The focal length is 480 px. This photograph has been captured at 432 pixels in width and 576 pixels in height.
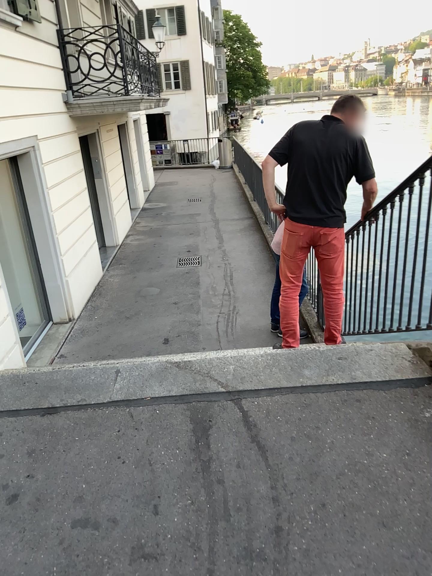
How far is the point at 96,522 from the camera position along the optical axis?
5.32 ft

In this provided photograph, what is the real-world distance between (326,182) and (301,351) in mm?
1129

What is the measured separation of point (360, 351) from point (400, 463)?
766 mm

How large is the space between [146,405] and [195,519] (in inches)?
27.2

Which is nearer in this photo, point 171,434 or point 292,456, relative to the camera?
point 292,456

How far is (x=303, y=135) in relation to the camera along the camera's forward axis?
9.80 ft

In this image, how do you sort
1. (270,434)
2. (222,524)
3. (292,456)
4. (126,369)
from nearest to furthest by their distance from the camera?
(222,524), (292,456), (270,434), (126,369)

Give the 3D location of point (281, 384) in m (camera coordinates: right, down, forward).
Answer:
(0.30, 0.47, 2.27)

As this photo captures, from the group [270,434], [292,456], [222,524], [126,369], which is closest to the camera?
[222,524]

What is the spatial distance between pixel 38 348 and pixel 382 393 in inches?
151

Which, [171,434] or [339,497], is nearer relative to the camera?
[339,497]

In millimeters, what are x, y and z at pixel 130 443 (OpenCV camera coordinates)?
(-355, 645, 1971)

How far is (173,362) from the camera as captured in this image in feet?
8.47

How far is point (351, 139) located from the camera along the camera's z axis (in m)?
2.94

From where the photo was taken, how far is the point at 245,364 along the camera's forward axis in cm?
241

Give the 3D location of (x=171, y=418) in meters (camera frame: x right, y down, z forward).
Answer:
(-0.20, 0.58, 2.10)

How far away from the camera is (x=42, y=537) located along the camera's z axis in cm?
159

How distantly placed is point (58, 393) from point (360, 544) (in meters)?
1.49

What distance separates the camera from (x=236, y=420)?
2.06 m

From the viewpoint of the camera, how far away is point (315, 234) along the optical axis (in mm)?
3094

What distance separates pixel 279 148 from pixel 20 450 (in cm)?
224

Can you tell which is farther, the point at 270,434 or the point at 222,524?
the point at 270,434

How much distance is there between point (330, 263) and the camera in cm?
316
